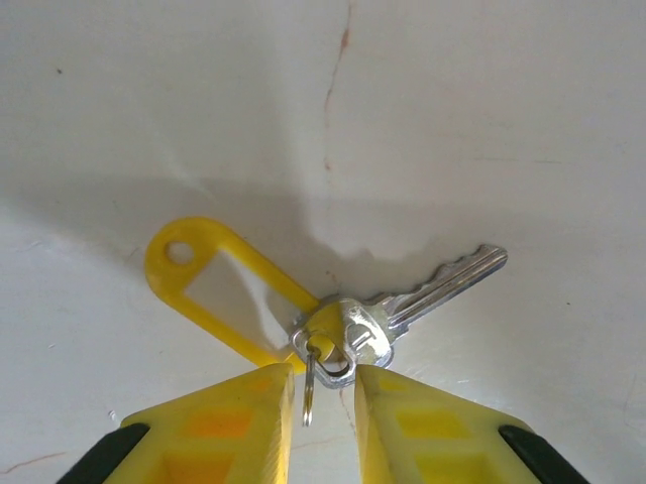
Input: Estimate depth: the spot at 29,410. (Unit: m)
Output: 0.099
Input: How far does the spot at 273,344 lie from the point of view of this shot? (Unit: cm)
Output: 9.6
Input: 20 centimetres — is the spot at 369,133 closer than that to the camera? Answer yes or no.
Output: Yes.
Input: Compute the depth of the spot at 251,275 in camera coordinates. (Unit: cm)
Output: 8.9
